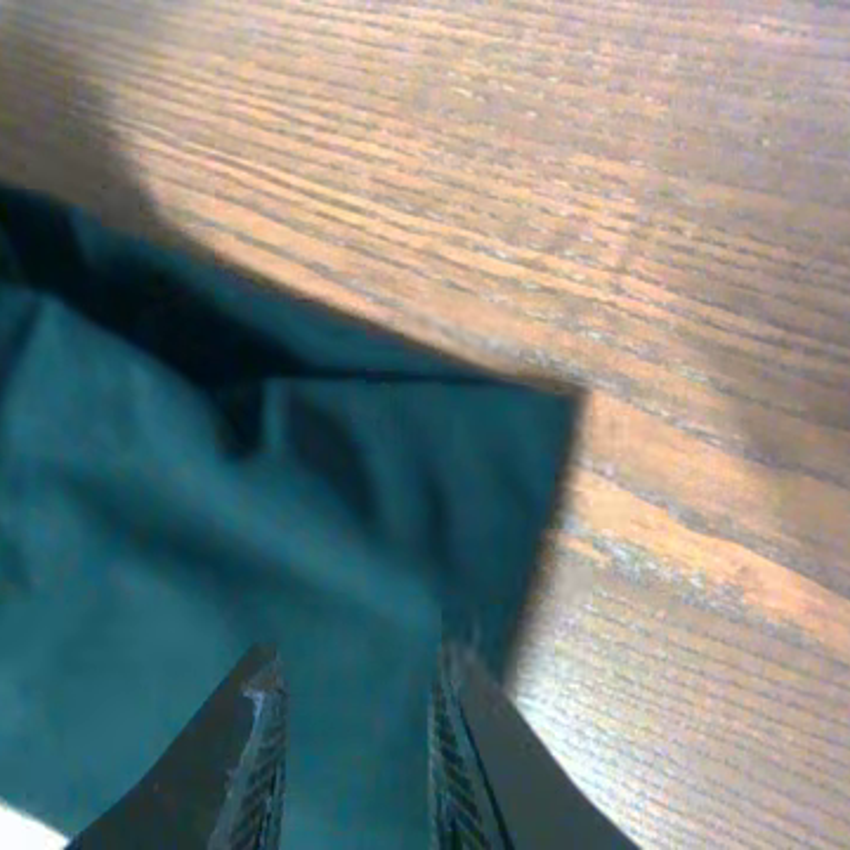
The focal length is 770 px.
The lateral correction needed for the cloth at pixel (1, 440) is to the left.
Depth-wise, along the approach, the cloth at pixel (1, 440) lies in front of the fingers by 0.195 m.
